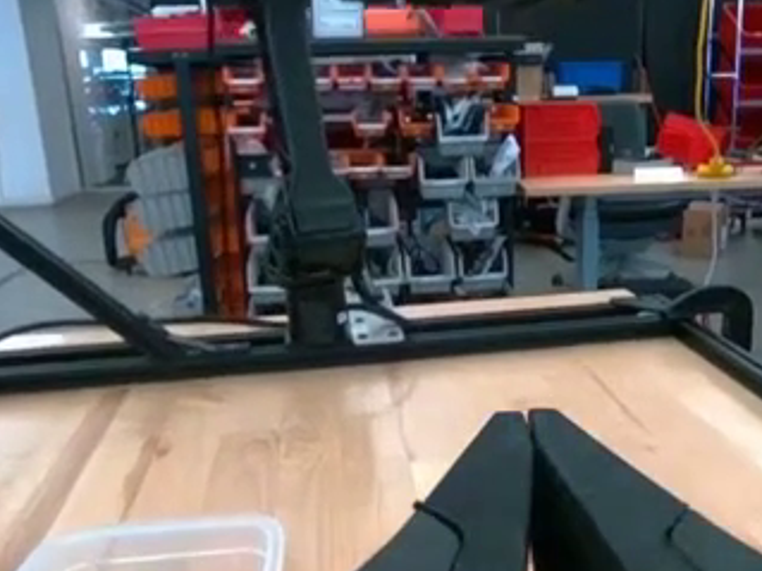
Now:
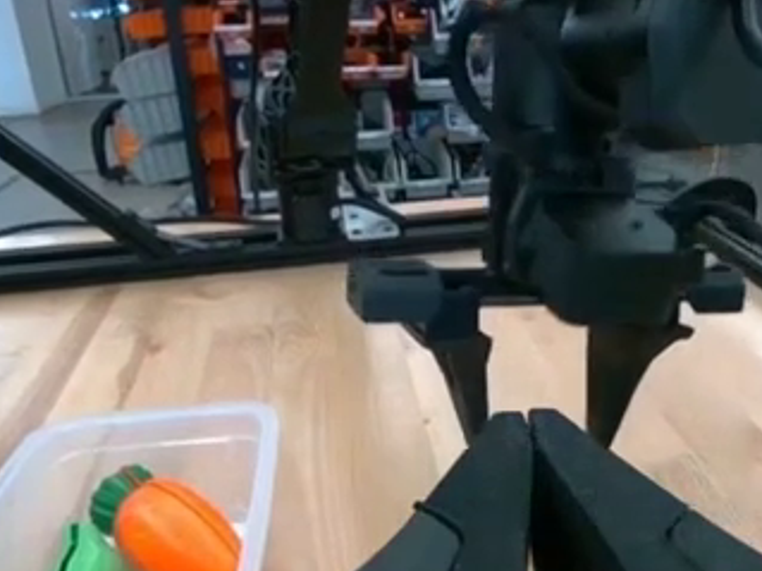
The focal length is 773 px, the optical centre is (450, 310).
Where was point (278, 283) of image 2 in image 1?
[284, 386]
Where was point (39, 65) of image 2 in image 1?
[56, 158]
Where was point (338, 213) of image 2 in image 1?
[344, 318]
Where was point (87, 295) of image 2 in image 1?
[95, 395]
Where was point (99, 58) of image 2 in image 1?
[114, 152]
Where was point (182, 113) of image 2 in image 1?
[193, 209]
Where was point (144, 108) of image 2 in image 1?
[156, 204]
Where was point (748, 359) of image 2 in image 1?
[752, 472]
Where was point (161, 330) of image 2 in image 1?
[168, 434]
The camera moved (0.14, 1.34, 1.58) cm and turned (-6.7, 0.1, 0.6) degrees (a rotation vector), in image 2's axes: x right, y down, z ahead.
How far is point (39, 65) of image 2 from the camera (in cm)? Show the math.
Same point in image 1: (56, 158)
Lens distortion: small
Corrected for the turn = (56, 158) rotated by (6.7, -0.1, -0.6) degrees = (40, 66)
Parallax in x = 40 - 39 = 1 px, too small to triangulate
Depth ~ 502.9 cm
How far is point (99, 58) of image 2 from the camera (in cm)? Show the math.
Same point in image 1: (114, 152)
Lens distortion: small
Corrected for the turn = (114, 152) rotated by (6.7, -0.1, -0.6) degrees = (100, 59)
Parallax in x = 100 - 99 = 1 px, too small to triangulate
Depth ~ 524.0 cm
